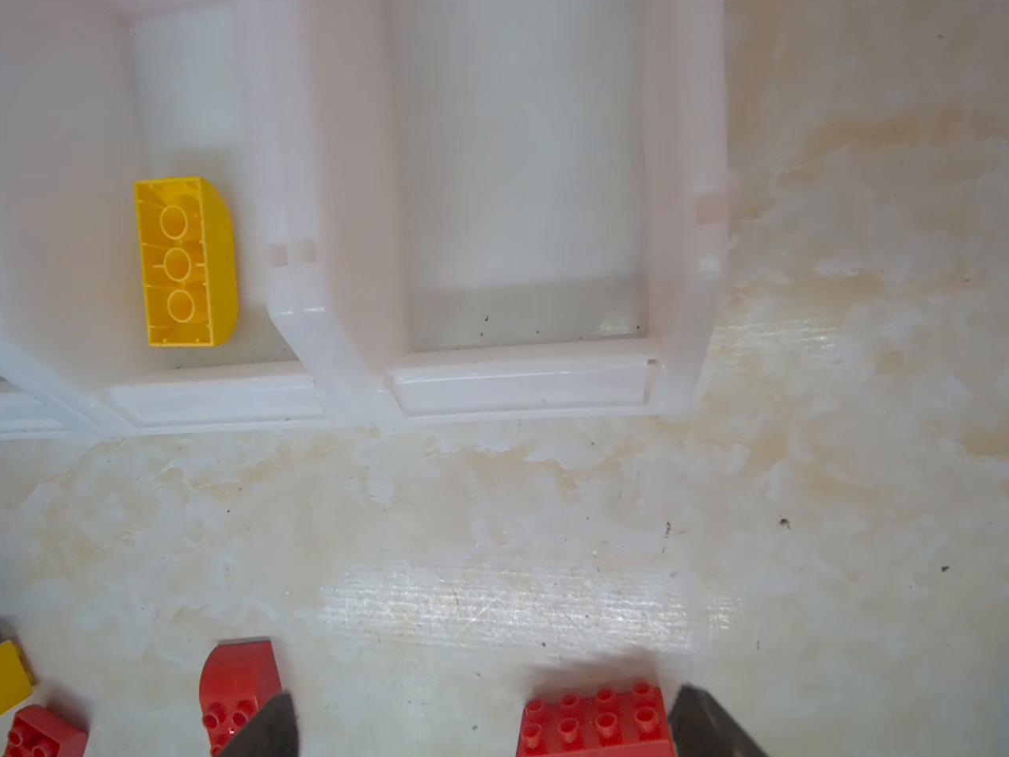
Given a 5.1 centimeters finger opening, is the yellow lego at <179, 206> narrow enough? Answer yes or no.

yes

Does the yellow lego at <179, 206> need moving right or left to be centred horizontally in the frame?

right

